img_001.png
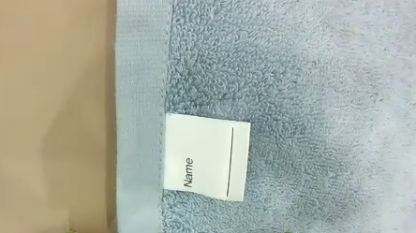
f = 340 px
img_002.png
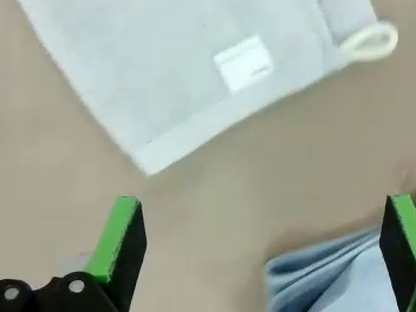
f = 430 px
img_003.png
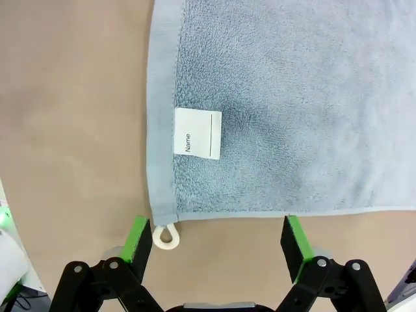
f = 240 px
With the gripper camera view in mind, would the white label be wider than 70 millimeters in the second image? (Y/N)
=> N
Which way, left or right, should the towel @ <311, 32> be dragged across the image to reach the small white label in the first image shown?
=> left
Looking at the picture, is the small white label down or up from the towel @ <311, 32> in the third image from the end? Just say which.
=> down
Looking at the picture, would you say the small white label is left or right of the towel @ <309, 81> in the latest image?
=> left
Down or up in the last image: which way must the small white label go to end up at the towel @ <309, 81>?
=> up
